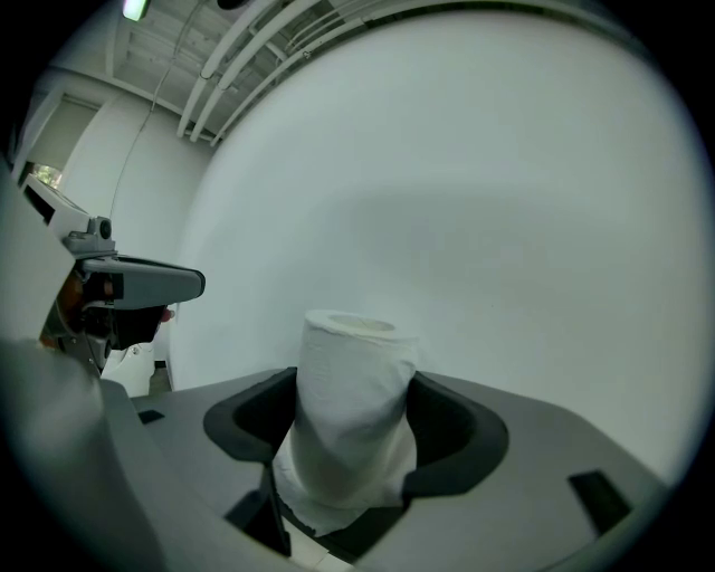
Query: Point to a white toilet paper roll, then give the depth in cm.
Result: <352, 409>, 7.5 centimetres
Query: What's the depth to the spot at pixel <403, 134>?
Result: approximately 14.7 centimetres
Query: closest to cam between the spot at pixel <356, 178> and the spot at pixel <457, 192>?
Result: the spot at pixel <457, 192>
